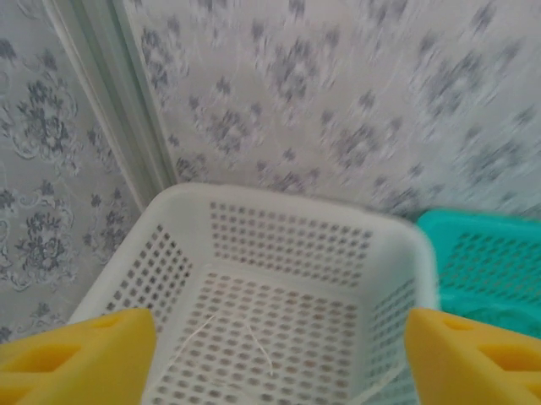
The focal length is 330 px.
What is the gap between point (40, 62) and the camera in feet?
0.683

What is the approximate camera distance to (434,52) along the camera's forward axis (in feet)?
0.730

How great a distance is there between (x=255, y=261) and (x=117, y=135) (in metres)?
0.192

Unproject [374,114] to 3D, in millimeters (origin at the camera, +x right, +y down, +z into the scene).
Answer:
(80, -71, 265)

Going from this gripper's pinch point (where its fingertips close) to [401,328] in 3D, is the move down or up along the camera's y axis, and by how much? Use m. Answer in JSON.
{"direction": "down", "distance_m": 0.065}

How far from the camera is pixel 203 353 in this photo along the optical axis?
1.067 ft

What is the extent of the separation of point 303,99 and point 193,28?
96 millimetres

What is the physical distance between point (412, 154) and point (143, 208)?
0.269 metres

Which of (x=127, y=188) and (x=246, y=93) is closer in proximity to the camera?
(x=246, y=93)

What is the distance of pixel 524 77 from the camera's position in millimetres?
224

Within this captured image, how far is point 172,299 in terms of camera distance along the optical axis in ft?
1.140

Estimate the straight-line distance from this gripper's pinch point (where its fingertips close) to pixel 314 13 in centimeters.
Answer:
20.5

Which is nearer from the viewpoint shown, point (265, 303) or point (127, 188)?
point (127, 188)

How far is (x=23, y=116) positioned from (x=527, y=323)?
18.94 inches

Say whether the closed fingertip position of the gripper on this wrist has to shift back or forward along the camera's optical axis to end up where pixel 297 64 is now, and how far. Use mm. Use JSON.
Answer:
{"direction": "forward", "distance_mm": 153}

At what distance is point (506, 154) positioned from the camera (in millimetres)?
270

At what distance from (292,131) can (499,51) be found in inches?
6.17

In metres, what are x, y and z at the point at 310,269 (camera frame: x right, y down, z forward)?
(0.039, 0.072, 0.360)

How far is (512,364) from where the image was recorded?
0.071m

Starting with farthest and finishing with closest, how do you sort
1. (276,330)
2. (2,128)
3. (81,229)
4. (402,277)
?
1. (276,330)
2. (402,277)
3. (81,229)
4. (2,128)

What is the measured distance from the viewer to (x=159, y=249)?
0.324m

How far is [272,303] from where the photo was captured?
35.9 cm

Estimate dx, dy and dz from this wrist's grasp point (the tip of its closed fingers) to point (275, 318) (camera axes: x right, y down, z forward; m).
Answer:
(-0.001, 0.087, 0.256)

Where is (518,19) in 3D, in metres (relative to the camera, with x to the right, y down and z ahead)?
(0.149, -0.112, 0.201)

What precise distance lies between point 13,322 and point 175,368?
15.3 centimetres

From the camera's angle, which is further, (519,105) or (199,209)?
(199,209)

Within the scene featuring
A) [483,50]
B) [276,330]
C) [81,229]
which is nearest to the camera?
[483,50]
